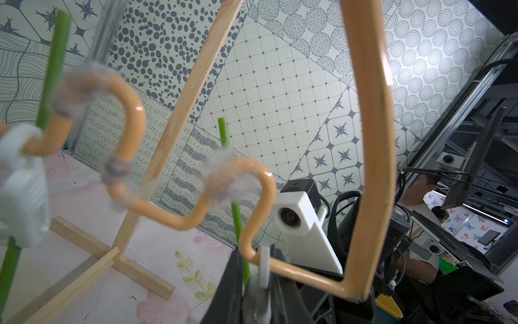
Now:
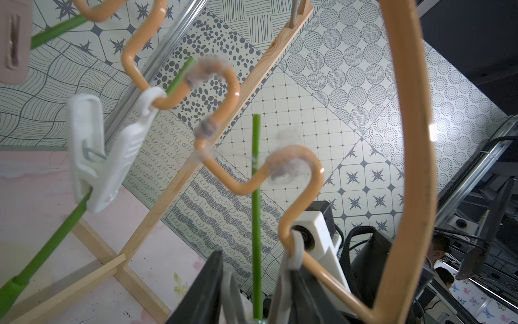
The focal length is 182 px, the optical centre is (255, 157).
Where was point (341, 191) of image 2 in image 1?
[330, 146]
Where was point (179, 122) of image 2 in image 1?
[150, 100]
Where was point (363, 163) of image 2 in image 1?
[351, 113]
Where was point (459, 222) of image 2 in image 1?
[446, 158]
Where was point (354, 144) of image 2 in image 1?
[340, 94]
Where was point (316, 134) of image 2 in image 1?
[299, 90]
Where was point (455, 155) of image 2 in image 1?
[446, 90]
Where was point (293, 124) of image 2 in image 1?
[274, 82]
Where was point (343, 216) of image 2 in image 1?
[334, 170]
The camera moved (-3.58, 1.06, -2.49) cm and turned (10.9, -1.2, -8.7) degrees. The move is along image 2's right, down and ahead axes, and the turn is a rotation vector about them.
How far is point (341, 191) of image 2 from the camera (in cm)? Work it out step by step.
Match in image 1: (330, 146)
Lens distortion: small
With the camera's turn undone = (330, 146) rotated by (-10.9, 1.2, 8.7) degrees = (334, 193)
Parallax in x = 334 - 341 = -7 px, too small to triangulate
Depth by eye ≈ 61.0 cm
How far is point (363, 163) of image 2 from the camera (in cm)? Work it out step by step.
Match in image 1: (351, 113)
Lens distortion: small
With the camera's turn undone = (351, 113) rotated by (-10.9, 1.2, 8.7) degrees = (357, 163)
Parallax in x = 357 - 363 = -6 px, too small to triangulate
Depth by eye ≈ 60.1 cm
